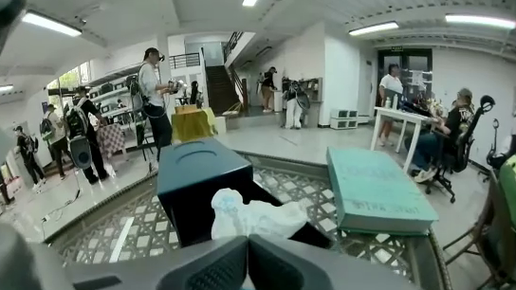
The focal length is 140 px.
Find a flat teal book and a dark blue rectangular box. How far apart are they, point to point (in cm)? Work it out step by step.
Flat teal book: at (376, 187), depth ≈ 20.9 cm
Dark blue rectangular box: at (202, 176), depth ≈ 20.4 cm
Offset across the image ≈ 30.4 cm
Depth offset = 20.9 − 20.4 = 0.5 cm
Distance = √(offset across the image² + depth offset²) = √(30.4² + 0.5²) = 30.4 cm
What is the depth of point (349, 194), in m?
0.21
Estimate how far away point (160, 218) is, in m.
0.25
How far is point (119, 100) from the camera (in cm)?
269.6
